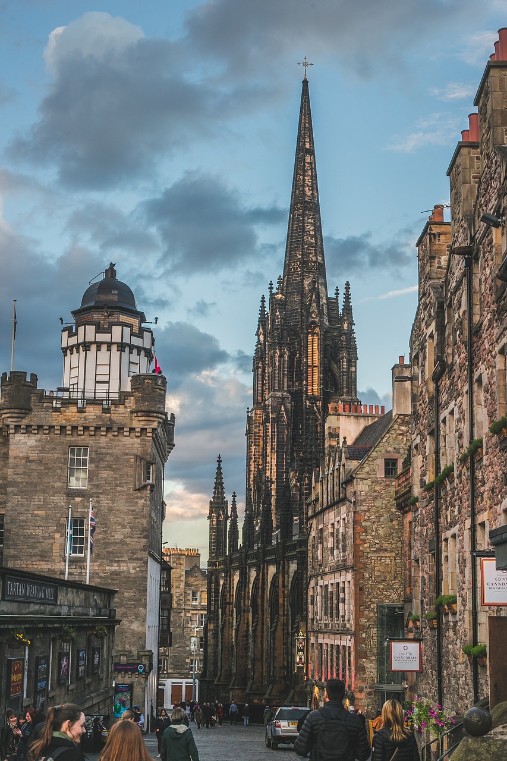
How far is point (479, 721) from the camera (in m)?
8.29
